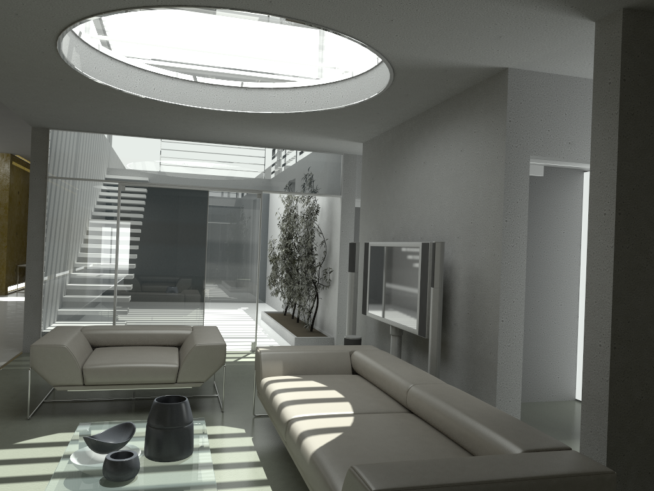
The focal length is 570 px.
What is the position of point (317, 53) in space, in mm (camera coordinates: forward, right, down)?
(4624, -81, -1567)

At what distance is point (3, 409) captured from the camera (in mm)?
4534

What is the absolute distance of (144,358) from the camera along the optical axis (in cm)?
465

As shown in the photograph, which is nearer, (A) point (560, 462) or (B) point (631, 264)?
(A) point (560, 462)

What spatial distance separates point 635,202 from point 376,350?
232 cm

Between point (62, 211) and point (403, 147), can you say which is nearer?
point (403, 147)

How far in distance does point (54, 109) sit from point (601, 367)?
5.47m

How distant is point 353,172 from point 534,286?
4.03 meters

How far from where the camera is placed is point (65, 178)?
6.83 meters

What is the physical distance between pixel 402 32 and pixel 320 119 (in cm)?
245

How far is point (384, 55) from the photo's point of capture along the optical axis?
383 cm

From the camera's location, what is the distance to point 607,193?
3.02m

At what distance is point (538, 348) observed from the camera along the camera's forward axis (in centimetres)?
424

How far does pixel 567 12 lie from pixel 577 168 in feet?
5.14

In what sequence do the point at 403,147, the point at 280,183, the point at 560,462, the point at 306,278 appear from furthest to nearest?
the point at 306,278, the point at 280,183, the point at 403,147, the point at 560,462

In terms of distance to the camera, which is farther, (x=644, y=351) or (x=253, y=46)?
(x=253, y=46)

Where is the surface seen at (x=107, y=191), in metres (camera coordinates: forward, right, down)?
(7.01, -2.72, -0.67)

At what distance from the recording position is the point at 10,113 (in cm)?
886

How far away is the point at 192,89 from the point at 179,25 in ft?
4.29

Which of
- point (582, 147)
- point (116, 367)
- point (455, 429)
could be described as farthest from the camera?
point (116, 367)

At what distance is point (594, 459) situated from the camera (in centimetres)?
303

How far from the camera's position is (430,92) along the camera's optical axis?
4.66 meters

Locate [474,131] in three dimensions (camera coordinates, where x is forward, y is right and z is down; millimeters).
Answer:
(4377, 1143, -881)
